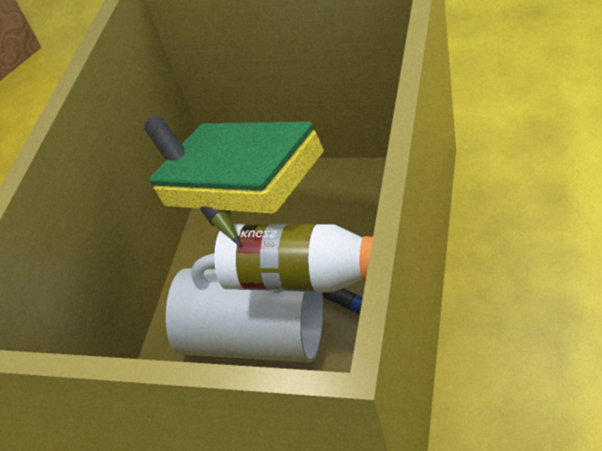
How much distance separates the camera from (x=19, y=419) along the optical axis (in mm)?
469

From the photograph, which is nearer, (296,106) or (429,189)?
(429,189)

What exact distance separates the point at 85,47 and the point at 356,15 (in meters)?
0.214

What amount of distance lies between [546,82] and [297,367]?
388 mm

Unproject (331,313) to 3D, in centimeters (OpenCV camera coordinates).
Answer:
(2.5, 7.3, 66.9)

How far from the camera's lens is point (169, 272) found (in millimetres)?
733

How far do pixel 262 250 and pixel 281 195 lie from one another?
4.1cm

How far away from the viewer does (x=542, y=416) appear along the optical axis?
57.8 centimetres

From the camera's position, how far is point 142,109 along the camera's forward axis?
0.679 m

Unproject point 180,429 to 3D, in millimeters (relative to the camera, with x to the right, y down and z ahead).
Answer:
(-65, 111, 438)

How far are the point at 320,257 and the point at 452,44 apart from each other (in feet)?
1.416

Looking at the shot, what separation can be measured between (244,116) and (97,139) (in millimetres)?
189

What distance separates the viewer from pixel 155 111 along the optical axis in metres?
0.702

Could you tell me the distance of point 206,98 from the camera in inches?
29.78

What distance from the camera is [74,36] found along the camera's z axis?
3.361ft

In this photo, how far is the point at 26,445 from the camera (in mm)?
501

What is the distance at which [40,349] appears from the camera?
0.543 m

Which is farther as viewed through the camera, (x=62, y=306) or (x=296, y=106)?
(x=296, y=106)

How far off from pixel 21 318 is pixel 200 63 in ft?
0.987

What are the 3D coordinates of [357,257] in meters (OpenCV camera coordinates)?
(0.037, 0.021, 0.526)
